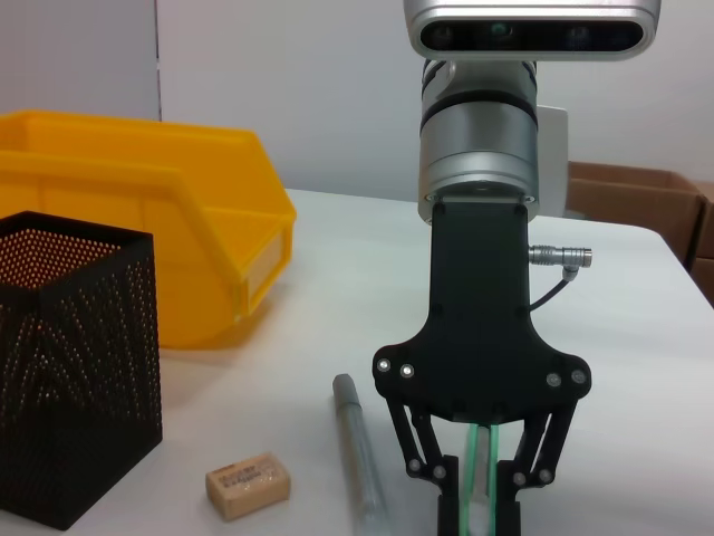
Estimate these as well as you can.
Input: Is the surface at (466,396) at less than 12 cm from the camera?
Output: no
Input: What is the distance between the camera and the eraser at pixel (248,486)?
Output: 30.0 cm
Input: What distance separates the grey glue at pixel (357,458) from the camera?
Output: 32.4 cm
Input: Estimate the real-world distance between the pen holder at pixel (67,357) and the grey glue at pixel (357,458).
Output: 13.9 cm
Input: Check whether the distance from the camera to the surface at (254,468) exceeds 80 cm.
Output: no
